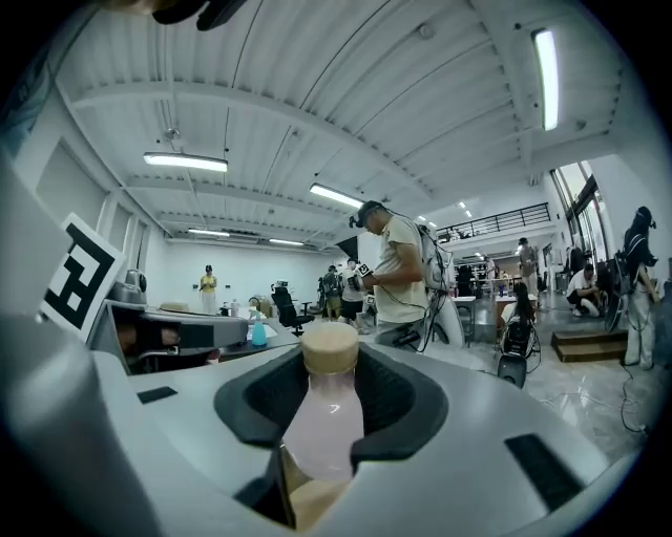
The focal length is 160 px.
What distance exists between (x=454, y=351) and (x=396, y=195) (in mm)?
2946

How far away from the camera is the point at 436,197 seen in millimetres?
2778

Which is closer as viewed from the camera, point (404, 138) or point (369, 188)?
point (404, 138)

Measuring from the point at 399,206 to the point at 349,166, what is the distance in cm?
173.4

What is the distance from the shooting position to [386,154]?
6.203ft

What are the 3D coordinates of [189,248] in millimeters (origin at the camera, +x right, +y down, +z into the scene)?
(-4654, -582, 4061)

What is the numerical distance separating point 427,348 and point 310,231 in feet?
14.060

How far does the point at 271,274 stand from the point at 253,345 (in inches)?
188.14

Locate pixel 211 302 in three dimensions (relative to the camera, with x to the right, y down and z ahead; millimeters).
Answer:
(-3109, 933, 3403)

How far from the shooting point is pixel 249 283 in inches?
193.70

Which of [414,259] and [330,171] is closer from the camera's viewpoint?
[414,259]

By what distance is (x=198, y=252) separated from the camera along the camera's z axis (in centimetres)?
422.1

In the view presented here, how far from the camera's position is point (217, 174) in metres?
2.057

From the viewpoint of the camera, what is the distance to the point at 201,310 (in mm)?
4147

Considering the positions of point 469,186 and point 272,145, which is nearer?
point 272,145

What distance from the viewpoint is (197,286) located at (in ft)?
13.658

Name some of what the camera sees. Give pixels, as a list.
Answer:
- small container (323,421)

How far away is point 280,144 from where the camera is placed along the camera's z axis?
168.0 centimetres
